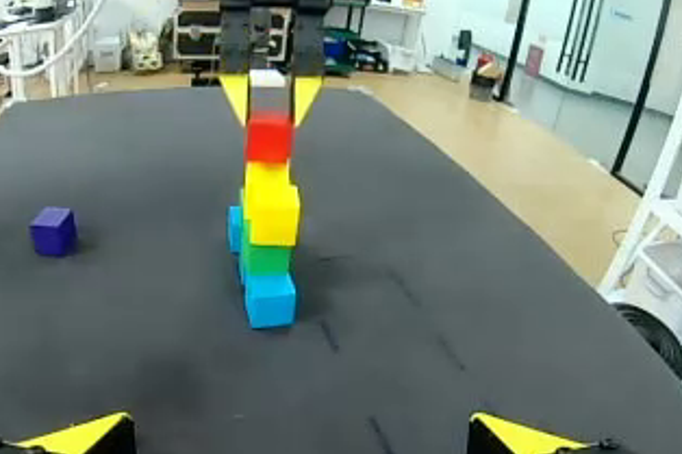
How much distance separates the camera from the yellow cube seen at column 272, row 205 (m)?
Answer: 0.290
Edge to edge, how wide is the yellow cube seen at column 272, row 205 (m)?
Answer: 0.035
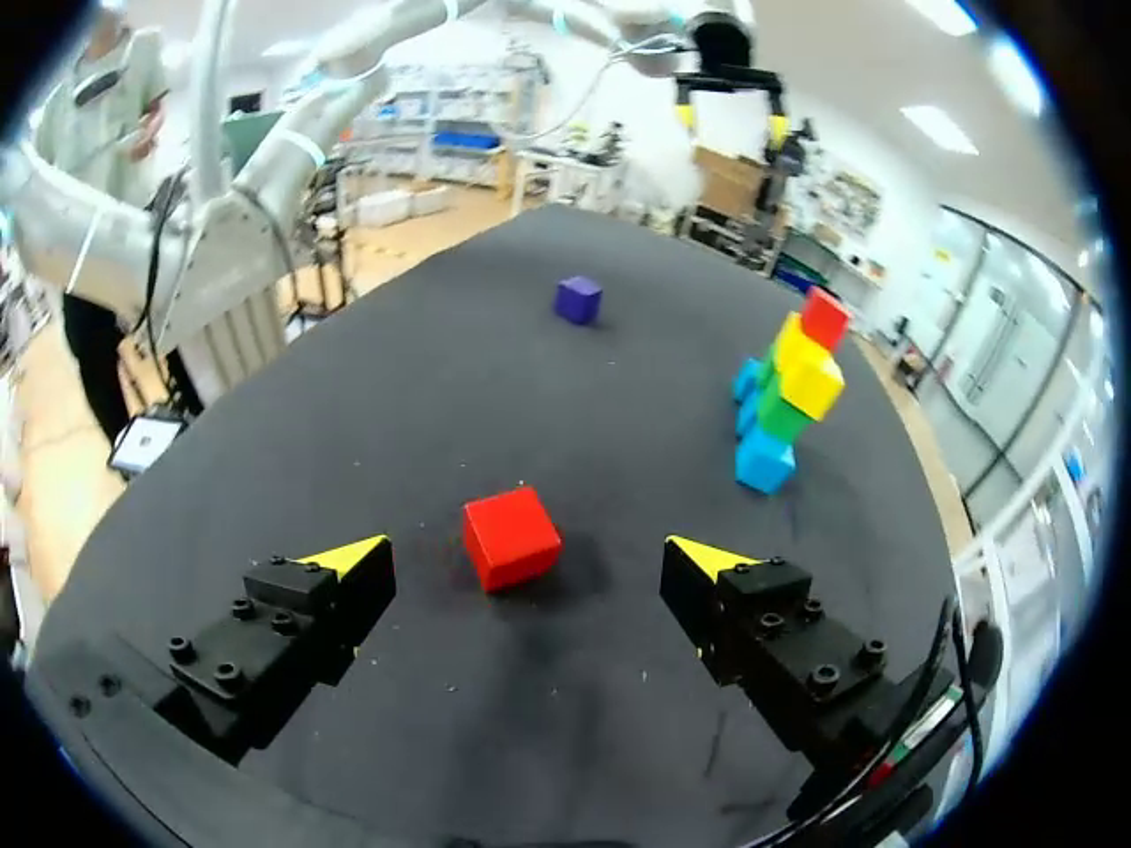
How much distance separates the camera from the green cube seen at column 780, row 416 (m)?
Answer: 0.203
